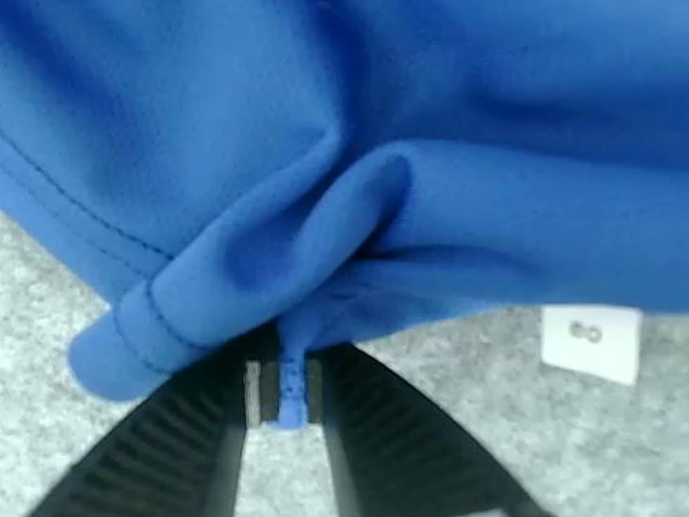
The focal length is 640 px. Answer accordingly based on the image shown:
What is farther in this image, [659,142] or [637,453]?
[637,453]

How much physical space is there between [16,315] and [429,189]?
0.08m

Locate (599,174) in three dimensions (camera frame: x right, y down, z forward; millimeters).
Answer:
(40, -13, 102)

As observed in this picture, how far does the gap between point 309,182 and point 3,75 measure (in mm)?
51

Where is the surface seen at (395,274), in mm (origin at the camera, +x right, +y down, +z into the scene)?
(9, 3, 110)

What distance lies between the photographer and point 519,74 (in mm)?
102

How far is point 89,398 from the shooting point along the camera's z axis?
130 millimetres

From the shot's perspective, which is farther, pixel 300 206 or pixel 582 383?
pixel 582 383

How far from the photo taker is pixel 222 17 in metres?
0.10

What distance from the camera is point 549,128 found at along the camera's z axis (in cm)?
10.6

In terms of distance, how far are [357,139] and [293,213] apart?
1.6cm

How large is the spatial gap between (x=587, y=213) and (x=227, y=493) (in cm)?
6.9

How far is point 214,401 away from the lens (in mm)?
104

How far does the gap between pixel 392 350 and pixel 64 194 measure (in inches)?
2.57

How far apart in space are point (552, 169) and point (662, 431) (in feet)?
0.21

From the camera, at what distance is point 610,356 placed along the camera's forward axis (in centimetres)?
12.5

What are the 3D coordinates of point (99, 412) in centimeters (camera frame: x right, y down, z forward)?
(-5.0, 3.2, 13.2)

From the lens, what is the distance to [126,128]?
106 mm

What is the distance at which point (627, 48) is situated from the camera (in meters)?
0.10

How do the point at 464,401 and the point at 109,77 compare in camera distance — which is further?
the point at 464,401

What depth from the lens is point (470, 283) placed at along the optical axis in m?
0.11
